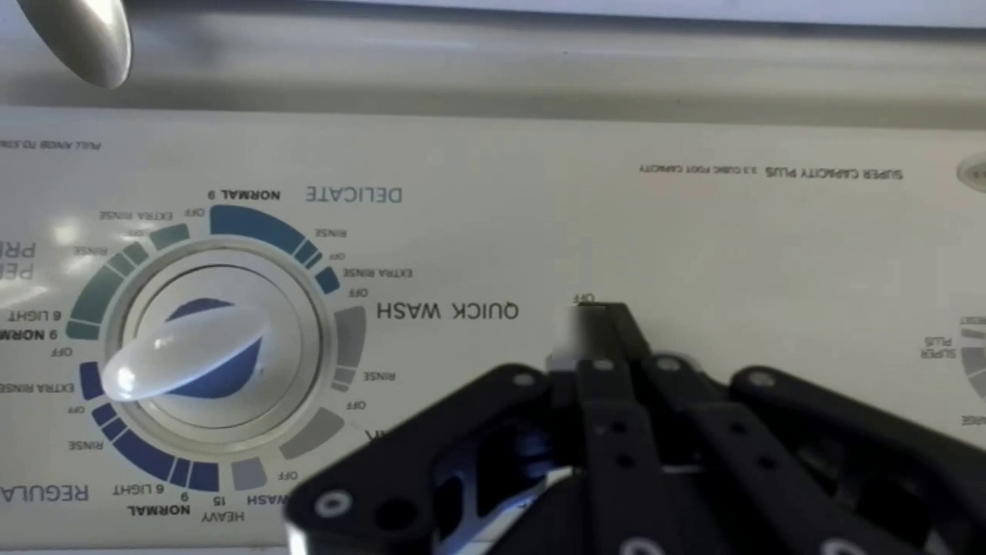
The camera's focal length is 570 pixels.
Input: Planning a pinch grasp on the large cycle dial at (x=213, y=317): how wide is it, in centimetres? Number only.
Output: 8.8
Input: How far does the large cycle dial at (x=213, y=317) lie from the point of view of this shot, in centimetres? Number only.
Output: 15.7
